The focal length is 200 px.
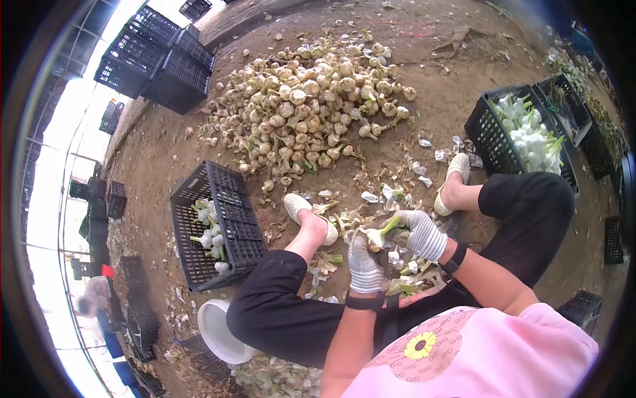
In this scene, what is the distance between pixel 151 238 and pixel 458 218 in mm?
1871

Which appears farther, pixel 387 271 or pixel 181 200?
pixel 181 200

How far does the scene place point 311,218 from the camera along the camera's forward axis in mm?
644

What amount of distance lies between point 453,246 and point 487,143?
496 mm

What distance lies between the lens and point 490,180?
390mm

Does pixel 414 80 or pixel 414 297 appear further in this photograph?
pixel 414 80

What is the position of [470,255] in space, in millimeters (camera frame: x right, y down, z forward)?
(252, 90, 282)

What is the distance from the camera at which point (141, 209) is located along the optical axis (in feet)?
3.912

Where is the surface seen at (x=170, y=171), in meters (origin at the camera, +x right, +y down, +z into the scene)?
(-1.074, -0.222, 1.083)

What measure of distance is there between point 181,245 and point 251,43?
4.495ft

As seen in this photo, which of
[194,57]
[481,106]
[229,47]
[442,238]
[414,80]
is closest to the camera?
[442,238]

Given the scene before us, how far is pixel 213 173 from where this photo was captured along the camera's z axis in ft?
2.160

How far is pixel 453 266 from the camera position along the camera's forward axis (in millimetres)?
292

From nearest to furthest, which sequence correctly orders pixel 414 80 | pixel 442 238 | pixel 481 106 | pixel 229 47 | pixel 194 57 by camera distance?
pixel 442 238
pixel 481 106
pixel 414 80
pixel 194 57
pixel 229 47

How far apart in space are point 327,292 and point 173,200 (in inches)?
29.48

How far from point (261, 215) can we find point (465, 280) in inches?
28.46

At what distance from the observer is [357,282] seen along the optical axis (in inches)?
13.36

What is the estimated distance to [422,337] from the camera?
0.246m

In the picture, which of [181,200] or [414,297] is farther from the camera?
[181,200]

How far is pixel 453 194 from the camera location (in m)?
0.521

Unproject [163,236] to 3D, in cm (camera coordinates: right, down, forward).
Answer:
(-110.2, 22.3, 103.1)

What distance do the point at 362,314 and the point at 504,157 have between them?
24.66 inches

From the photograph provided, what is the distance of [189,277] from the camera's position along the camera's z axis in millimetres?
608
